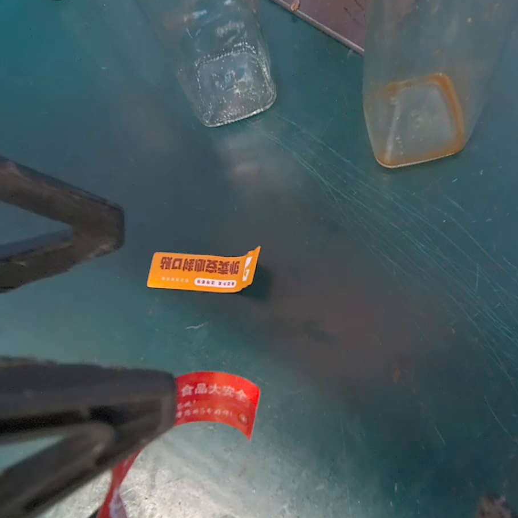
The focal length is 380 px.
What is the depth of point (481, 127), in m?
0.229
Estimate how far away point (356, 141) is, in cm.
23.8
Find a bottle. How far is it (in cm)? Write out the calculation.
Location: (202, 19)
Edge pixels: (172, 60), (256, 16)
Span in the image = √((256 − 172)² + (60 − 16)²) = 95 px
Real span ≈ 5.1 cm
Depth = focal length × real span ÷ span in the image = 380 × 5.1 ÷ 95 = 20.4 cm
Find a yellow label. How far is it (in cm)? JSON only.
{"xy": [179, 271], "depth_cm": 23.2}
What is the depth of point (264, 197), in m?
0.238
